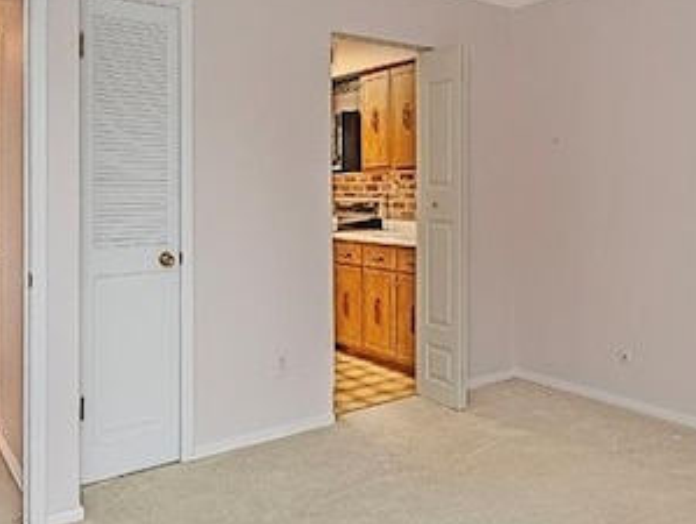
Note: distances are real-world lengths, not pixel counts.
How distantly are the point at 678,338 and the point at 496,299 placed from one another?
1.26 m

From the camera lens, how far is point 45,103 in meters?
2.98

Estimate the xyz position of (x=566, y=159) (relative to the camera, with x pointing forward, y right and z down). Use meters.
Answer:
(4.84, 1.42, -0.67)

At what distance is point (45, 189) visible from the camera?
3.02 metres

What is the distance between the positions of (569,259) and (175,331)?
2.53 meters

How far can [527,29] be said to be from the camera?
5055 millimetres

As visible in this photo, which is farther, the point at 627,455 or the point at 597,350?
the point at 597,350

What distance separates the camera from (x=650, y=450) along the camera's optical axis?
12.8 ft

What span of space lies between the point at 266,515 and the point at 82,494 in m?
0.84

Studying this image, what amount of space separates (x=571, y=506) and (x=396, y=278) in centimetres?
246

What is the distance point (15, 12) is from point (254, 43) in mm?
1135

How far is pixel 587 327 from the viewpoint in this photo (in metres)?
4.81

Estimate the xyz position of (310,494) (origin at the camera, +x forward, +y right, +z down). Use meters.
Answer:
(3.45, -0.15, 1.00)

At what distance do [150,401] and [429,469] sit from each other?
1373 mm

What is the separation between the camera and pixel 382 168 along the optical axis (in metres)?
6.23

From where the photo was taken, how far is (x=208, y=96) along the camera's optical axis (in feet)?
12.5

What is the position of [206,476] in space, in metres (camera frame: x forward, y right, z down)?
(3.70, -0.65, 0.98)

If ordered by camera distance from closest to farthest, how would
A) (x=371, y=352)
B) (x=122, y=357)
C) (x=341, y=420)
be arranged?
1. (x=122, y=357)
2. (x=341, y=420)
3. (x=371, y=352)

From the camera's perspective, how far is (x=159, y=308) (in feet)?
12.4

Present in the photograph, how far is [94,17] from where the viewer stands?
3450mm

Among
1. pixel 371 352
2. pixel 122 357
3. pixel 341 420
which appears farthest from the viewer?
pixel 371 352

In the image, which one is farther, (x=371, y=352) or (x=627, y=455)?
(x=371, y=352)

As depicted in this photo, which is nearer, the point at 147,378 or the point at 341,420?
the point at 147,378
